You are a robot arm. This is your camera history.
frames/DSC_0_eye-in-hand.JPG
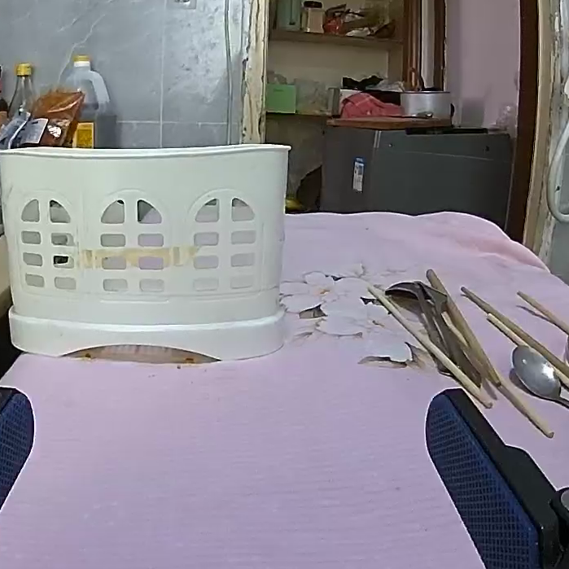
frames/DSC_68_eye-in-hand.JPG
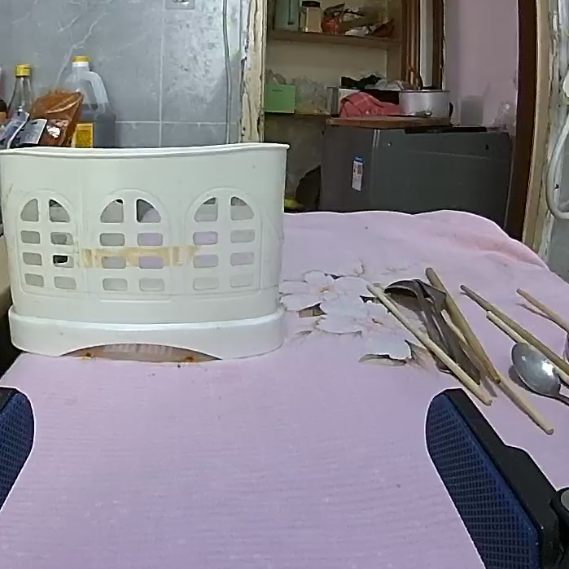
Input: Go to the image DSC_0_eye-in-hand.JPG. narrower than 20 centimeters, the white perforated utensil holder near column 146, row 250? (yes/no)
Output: yes
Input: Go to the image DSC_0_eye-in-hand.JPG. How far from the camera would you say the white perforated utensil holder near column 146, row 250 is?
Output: approximately 28.6 centimeters
